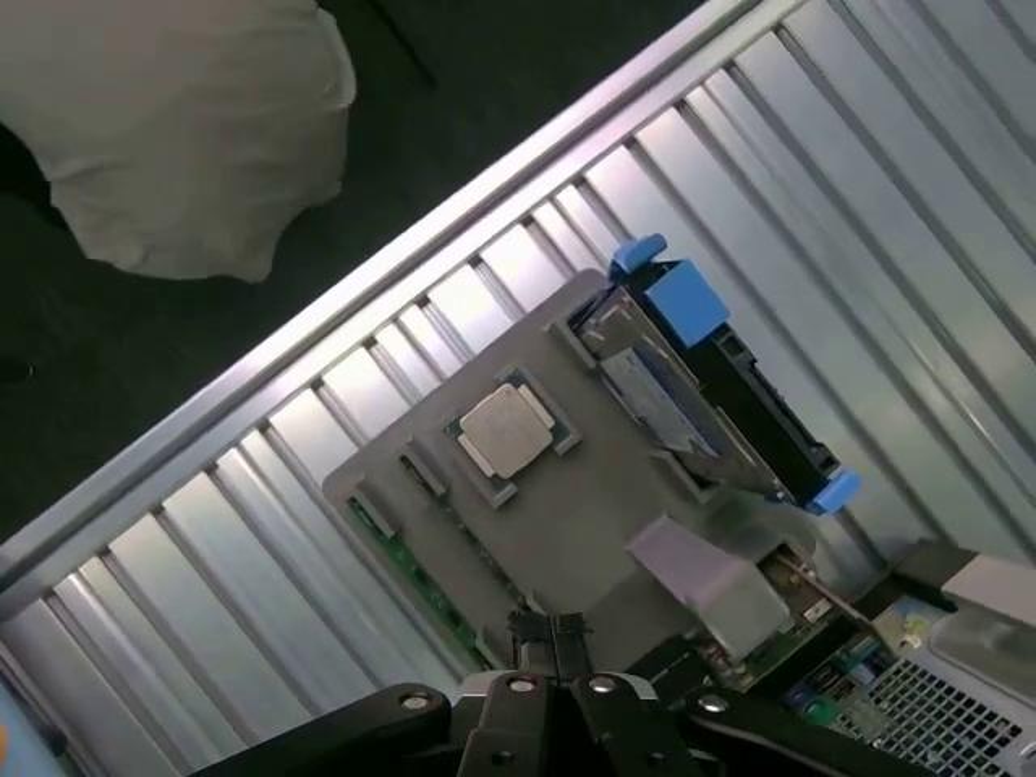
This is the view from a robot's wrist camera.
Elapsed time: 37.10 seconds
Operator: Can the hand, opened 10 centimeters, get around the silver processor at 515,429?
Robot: yep
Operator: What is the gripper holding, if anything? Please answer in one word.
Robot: Nothing
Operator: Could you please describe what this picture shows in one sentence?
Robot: A robot gripper is above a grey tray holding computer parts, which rests on a ridged metallic surface.
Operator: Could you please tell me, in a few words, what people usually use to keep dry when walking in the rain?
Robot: An umbrella or raincoat
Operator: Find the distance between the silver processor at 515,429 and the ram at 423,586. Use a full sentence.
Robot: A string stretched from the silver processor at 515,429 to the ram at 423,586 would measure 10.0 centimeters.
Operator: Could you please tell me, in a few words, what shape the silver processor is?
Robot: Roughly square and flat
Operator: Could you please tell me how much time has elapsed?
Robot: The elapsed time is 37.10 seconds.
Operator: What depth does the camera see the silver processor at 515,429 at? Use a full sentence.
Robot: Along the camera's viewing axis, the silver processor at 515,429 is 36.0 centimeters out.
